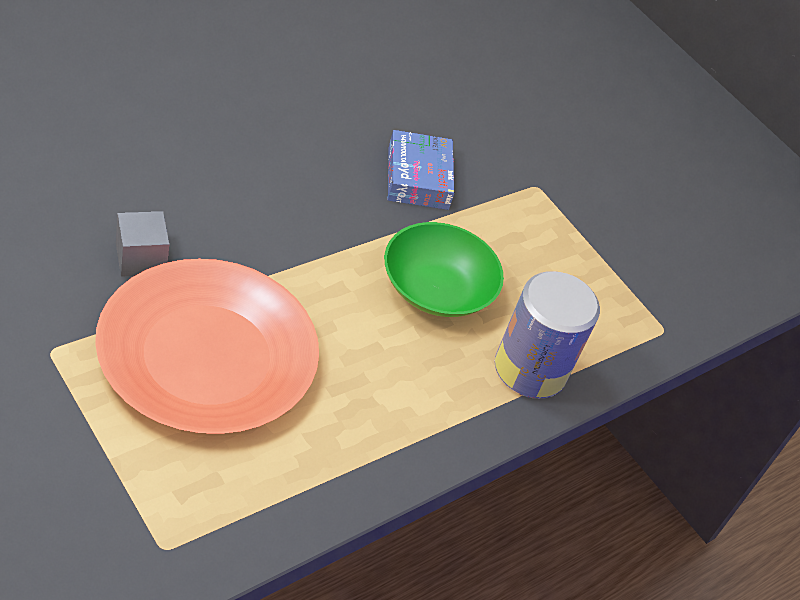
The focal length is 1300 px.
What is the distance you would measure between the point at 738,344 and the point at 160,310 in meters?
0.598

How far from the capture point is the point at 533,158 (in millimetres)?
1484

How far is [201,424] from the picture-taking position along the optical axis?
1134 millimetres

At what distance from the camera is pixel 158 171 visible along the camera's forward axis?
4.423 feet

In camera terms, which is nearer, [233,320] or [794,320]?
[233,320]

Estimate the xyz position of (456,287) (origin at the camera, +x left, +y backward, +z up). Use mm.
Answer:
(-58, -1322, 13)

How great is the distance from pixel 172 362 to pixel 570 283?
1.230ft

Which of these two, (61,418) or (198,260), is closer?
(61,418)

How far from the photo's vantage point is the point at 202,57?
1.480m

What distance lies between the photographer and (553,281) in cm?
120.6

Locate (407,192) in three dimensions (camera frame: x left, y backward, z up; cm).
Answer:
(-0.8, -138.0, 11.4)

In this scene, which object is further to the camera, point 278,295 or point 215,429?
point 278,295

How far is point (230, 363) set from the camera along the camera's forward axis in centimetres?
120.1

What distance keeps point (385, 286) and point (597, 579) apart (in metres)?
0.783

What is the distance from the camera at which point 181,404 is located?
45.52 inches

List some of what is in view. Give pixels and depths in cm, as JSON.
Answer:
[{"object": "bowl", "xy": [443, 269], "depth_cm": 133.5}, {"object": "plate", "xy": [207, 346], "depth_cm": 120.8}]

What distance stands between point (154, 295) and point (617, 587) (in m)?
0.963

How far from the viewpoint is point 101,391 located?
1156 mm
